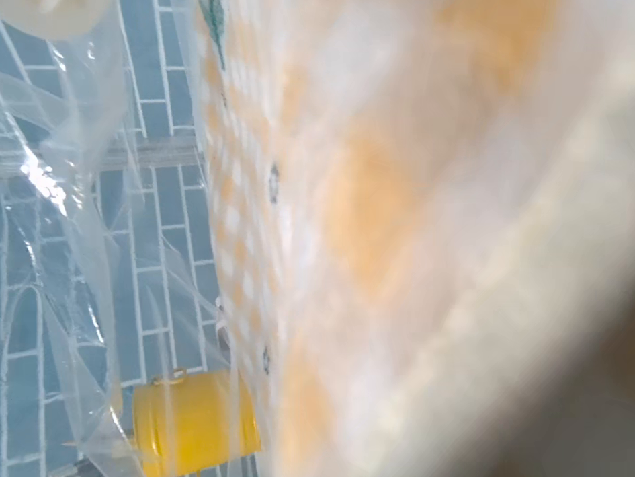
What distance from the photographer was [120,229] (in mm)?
714

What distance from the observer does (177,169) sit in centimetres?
76.7

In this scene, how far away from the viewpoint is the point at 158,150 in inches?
30.28

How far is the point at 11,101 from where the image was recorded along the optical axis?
0.63 meters

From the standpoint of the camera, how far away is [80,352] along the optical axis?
2.104ft

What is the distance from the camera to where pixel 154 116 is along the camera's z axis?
72.4cm

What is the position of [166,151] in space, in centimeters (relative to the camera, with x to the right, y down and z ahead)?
(-24.4, -13.2, 77.1)

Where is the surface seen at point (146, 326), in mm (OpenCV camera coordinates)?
(-243, 119, 669)

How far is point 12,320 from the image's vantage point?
0.64 metres

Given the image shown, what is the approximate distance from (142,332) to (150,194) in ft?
0.67

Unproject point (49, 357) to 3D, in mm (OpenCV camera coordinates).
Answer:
(-356, 150, 632)

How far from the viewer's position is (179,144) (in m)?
0.77

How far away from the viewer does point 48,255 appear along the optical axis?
2.238ft
